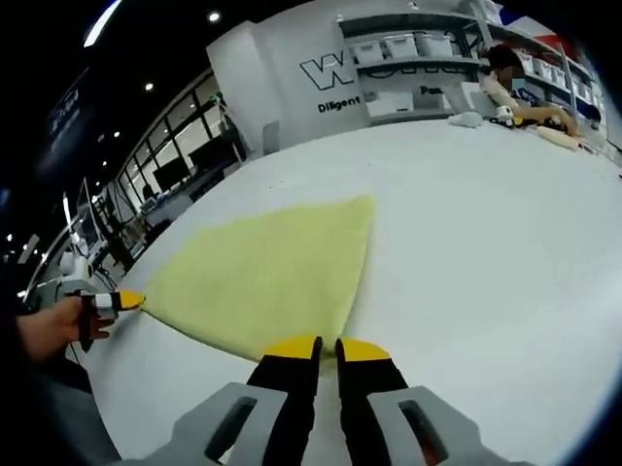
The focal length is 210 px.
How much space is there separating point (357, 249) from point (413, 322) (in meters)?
0.09

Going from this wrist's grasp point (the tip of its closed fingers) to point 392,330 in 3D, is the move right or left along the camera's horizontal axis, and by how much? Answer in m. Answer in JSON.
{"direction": "right", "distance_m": 0.037}

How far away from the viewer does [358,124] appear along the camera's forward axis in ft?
7.11

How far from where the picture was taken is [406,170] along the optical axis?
0.32 m

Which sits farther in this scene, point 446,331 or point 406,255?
point 406,255

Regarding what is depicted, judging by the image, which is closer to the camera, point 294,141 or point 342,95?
point 342,95

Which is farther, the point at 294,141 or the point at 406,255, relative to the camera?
the point at 294,141

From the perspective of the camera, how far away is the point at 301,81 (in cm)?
191.8

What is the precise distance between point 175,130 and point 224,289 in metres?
4.64

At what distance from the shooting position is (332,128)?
7.434 ft

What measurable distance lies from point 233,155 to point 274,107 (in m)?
0.83

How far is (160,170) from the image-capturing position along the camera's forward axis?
200.9cm

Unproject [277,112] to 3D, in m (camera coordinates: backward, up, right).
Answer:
(-2.015, 1.533, -0.517)

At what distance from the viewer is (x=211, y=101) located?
2566mm

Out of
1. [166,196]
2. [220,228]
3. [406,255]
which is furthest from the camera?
[166,196]

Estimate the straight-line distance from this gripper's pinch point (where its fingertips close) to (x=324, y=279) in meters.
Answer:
0.05

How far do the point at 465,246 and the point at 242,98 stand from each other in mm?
2727

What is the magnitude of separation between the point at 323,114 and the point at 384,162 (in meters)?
2.28

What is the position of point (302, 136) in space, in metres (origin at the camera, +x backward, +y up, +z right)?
(-2.379, 1.367, -0.243)

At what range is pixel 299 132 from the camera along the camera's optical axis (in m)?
2.35

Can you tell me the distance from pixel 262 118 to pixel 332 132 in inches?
34.58

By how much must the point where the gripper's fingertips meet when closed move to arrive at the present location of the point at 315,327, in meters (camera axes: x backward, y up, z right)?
(-0.006, -0.003, -0.016)

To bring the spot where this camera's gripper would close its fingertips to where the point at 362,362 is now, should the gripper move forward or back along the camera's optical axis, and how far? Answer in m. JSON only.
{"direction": "back", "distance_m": 0.050}

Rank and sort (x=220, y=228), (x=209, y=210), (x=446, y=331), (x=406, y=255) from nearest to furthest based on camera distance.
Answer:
(x=446, y=331) → (x=406, y=255) → (x=220, y=228) → (x=209, y=210)

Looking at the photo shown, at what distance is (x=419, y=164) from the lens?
0.33 meters

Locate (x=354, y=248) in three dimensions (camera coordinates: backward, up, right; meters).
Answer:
(-0.193, -0.005, 0.031)

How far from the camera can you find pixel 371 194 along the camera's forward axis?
0.940 feet
